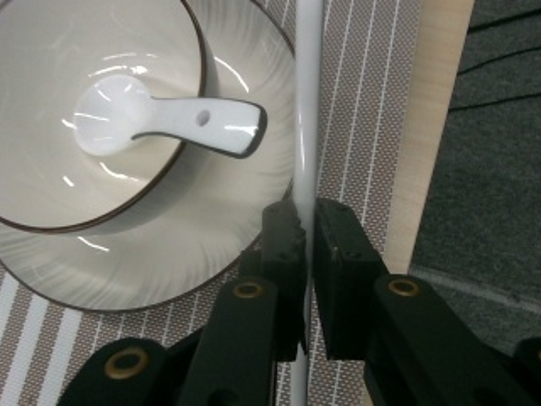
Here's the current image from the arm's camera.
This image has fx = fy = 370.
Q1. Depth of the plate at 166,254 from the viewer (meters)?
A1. ~0.189 m.

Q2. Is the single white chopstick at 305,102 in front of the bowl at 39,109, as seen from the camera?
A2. Yes.

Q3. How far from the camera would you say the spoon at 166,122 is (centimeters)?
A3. ~13.0 cm.

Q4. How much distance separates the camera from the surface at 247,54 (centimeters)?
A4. ~19.9 cm.

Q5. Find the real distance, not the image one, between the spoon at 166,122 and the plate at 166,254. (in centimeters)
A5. ~8.2 cm.

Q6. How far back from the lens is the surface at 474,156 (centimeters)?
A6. ~79.5 cm.

